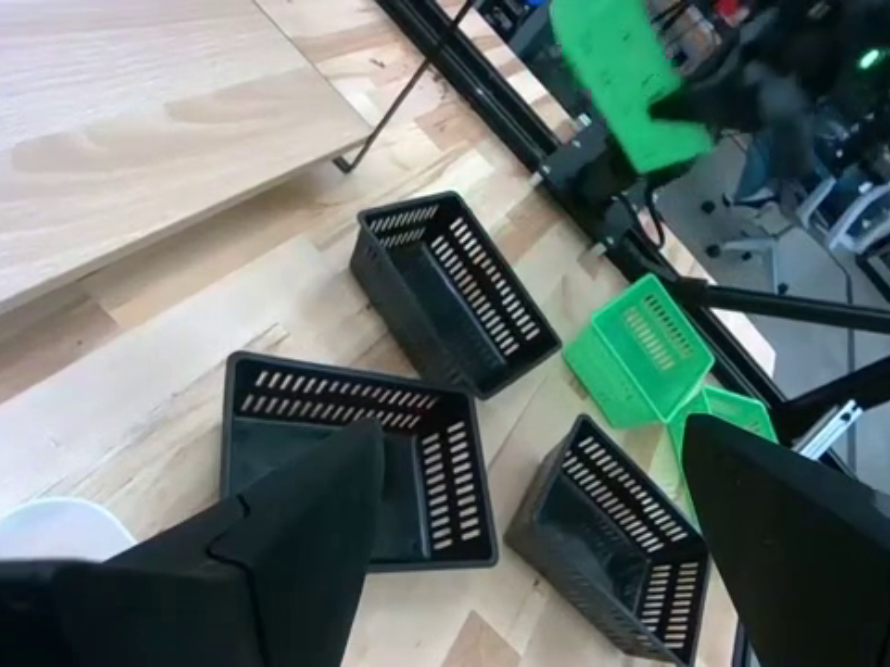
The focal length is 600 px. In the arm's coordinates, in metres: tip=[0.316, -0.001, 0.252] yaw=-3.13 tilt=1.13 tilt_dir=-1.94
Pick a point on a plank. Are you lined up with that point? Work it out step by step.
Plank: at (91, 119)
Spot straight below the gripper: (153, 651)
Gap right in the image: about -0.122 m
Gap up in the image: about 0.249 m
Image right, in the arm's axes = (cos(yaw), sin(yaw)) = (cos(-3.13), sin(-3.13)) = (-1.000, -0.012)
Image up, in the arm's axes = (-sin(yaw), cos(yaw)) = (0.012, -1.000)
Move = gap right * image right + gap up * image up = -0.122 * (-1.000, -0.012) + 0.249 * (0.012, -1.000) = (0.125, -0.248) m
New position = tip + move = (0.316, -0.001) + (0.125, -0.248) = (0.441, -0.249) m
Distance to move = sqrt(0.125^2 + (-0.248)^2) = 0.278 m
Lined up (within 0.02 m)? 0.278 >= 0.02, so no
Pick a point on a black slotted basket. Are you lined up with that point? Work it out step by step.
Black slotted basket: at (597, 534)
Spot straight below the gripper: (153, 651)
Gap right in the image: about 0.301 m
Gap up in the image: about 0.115 m
Image right, in the arm's axes = (cos(yaw), sin(yaw)) = (cos(-3.13), sin(-3.13)) = (-1.000, -0.012)
Image up, in the arm's axes = (-sin(yaw), cos(yaw)) = (0.012, -1.000)
Move = gap right * image right + gap up * image up = 0.301 * (-1.000, -0.012) + 0.115 * (0.012, -1.000) = (-0.300, -0.119) m
New position = tip + move = (0.316, -0.001) + (-0.300, -0.119) = (0.016, -0.120) m
Distance to move = sqrt((-0.300)^2 + (-0.119)^2) = 0.323 m
Lined up (within 0.02 m)? 0.323 >= 0.02, so no
